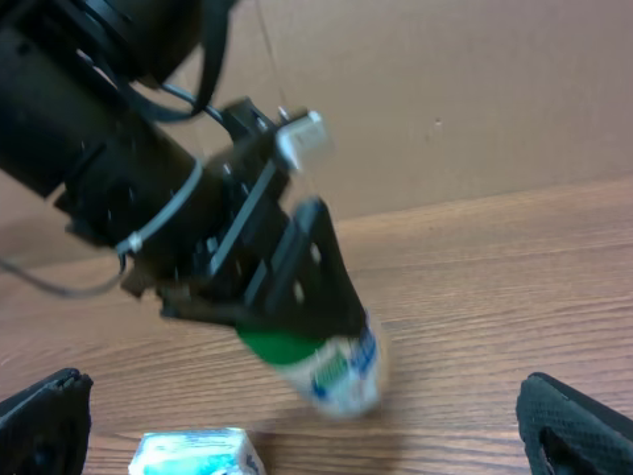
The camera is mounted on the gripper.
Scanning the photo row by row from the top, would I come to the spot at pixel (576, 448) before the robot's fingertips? no
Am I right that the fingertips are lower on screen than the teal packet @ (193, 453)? no
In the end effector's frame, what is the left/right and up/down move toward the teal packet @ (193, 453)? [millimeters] 75 mm left and 158 mm down
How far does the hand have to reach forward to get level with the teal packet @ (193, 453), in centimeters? about 10.9 cm
